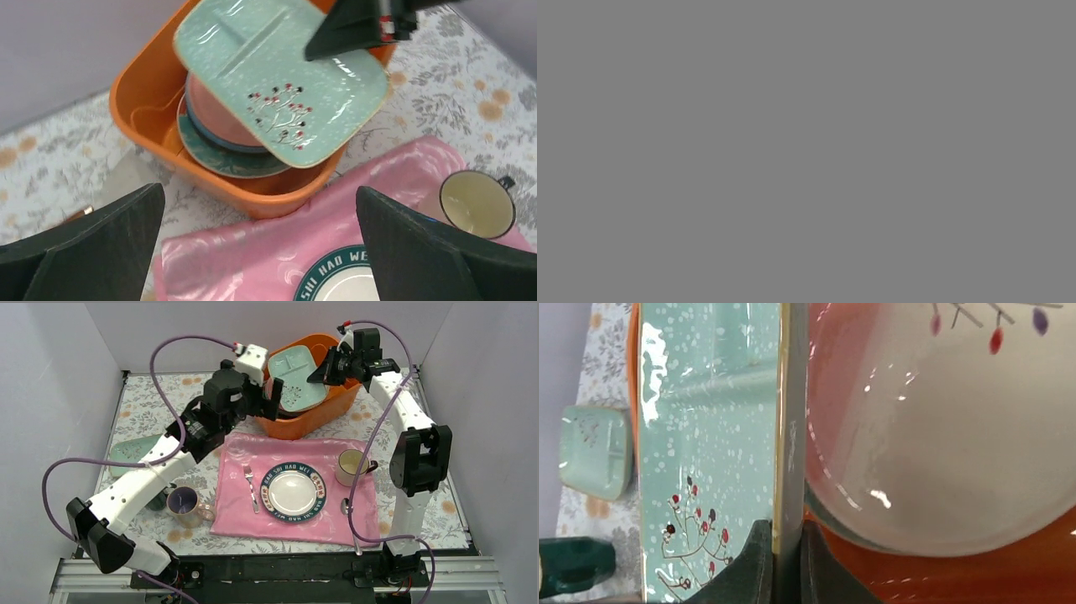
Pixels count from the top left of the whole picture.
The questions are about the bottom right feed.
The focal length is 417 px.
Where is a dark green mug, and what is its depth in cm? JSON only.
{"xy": [566, 566], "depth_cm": 56.0}
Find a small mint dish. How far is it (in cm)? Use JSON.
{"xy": [595, 451], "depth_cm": 67.6}
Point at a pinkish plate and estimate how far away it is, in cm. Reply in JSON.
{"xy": [962, 389], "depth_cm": 22.1}
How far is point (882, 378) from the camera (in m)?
0.256
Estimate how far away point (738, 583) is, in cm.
8.8
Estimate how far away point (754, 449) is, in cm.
17.7
